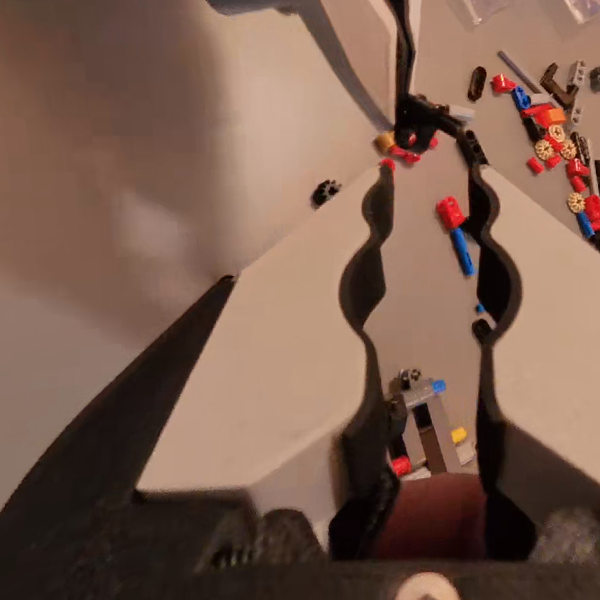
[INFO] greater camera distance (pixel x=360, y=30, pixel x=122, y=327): Pixel x=122, y=327.
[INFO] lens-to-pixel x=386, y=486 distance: 0.215 meters.
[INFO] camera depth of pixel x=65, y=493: 0.074 meters.
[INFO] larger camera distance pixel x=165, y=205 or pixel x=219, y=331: Pixel x=165, y=205.
